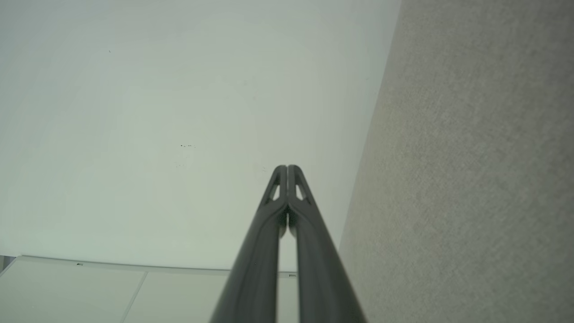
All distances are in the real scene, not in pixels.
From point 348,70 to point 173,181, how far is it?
0.68 metres

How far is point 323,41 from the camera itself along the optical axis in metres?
0.52

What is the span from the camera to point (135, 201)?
84.5 cm

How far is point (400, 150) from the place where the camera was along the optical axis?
0.27 metres

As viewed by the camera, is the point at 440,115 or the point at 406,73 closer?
the point at 440,115

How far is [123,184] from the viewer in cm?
79.7

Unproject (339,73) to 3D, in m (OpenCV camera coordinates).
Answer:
(0.136, -0.218, 0.557)

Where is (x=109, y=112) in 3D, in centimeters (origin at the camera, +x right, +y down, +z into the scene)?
(-53.3, -14.0, 64.1)

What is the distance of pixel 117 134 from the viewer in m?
0.68

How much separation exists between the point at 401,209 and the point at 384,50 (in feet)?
1.39

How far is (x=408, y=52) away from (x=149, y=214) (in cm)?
100.9

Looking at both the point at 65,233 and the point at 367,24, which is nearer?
the point at 367,24

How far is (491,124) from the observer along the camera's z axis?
14.8 cm

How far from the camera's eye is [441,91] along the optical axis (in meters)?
0.20

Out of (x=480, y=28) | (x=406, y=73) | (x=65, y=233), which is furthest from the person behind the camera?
(x=65, y=233)

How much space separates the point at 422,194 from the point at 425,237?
0.144 ft

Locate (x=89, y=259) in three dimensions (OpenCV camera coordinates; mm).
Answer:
(-1023, 522, 1081)

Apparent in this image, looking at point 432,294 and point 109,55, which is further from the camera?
point 109,55

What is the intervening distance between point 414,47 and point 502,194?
0.19m

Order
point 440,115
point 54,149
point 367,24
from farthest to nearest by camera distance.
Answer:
1. point 54,149
2. point 367,24
3. point 440,115

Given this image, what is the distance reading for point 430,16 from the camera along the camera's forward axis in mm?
216

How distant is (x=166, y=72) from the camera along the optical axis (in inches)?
22.48

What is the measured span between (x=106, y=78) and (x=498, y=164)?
2.654 ft
